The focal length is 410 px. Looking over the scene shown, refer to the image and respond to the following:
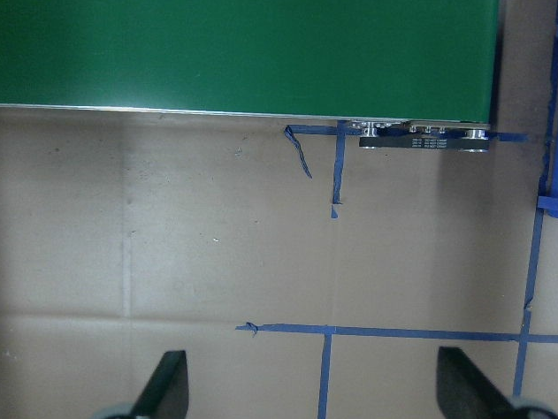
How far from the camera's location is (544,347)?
499mm

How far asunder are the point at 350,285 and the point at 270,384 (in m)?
0.162

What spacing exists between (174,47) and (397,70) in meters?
0.216

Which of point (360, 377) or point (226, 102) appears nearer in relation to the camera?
point (226, 102)

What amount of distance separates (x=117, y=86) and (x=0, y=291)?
31.0cm

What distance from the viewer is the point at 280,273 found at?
49.5 centimetres

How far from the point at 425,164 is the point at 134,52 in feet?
1.099

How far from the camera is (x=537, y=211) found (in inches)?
18.77

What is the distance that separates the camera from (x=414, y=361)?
0.504 metres

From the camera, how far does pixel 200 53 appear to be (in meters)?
0.395

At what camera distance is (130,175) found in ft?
1.589

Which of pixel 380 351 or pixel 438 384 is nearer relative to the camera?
pixel 438 384

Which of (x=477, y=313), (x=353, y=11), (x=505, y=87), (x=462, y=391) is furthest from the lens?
(x=477, y=313)

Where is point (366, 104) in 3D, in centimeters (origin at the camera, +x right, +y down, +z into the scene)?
(8.5, -10.2, 39.5)

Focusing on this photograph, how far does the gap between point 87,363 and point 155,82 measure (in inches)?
14.18

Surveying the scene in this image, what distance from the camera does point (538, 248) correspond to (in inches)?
19.00

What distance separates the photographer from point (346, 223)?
485 mm

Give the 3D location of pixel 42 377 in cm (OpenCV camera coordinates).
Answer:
(-30.2, 21.3, 52.1)

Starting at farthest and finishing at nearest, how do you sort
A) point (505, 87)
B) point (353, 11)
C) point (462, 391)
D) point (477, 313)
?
point (477, 313) > point (505, 87) > point (353, 11) > point (462, 391)

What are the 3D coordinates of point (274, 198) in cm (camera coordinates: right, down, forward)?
(-0.5, -1.3, 48.3)

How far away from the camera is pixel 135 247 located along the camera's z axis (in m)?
0.496

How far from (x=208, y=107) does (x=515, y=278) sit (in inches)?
16.09

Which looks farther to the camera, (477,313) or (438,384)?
(477,313)
